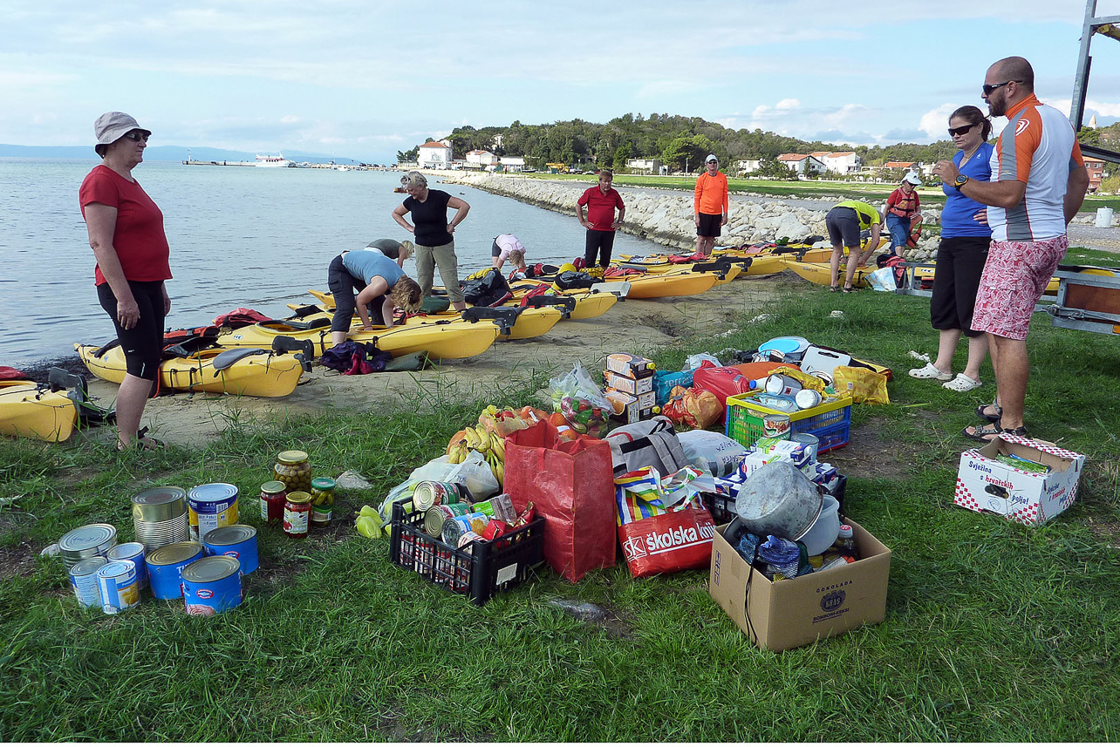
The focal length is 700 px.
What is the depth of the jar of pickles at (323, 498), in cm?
340.4
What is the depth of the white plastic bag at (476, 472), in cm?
324.6
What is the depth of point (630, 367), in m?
4.645
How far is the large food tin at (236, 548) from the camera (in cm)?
291.0
